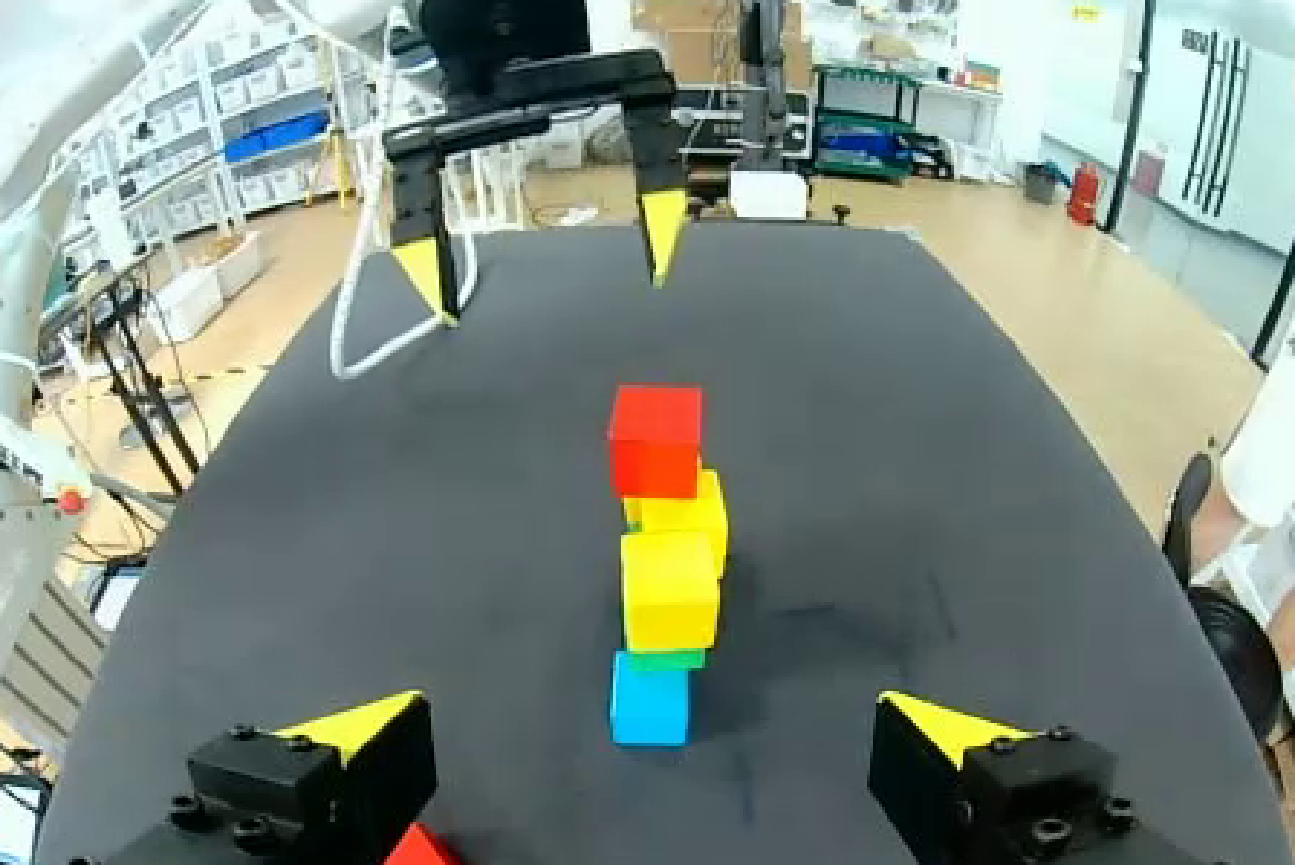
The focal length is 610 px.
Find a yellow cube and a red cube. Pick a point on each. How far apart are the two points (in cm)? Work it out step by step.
Yellow cube: at (672, 588), depth ~ 19.4 cm
Red cube: at (651, 435), depth ~ 20.5 cm
Offset across the image ~ 5.0 cm
Depth offset = 20.5 - 19.4 = 1.1 cm
Total distance = sqrt(offset across the image**2 + depth offset**2) = sqrt(5.0**2 + 1.1**2) = 5.1 cm
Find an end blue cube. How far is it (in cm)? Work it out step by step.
Pixel: (646, 698)
Edges: (611, 698), (686, 698)
Apparent size = 686 - 611 = 75 px
Actual size ~ 2.9 cm
Distance = focal length * actual size / apparent size = 610 * 2.9 / 75 = 23.6 cm
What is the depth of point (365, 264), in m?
0.625
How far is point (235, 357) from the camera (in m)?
1.979
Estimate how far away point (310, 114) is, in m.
3.047
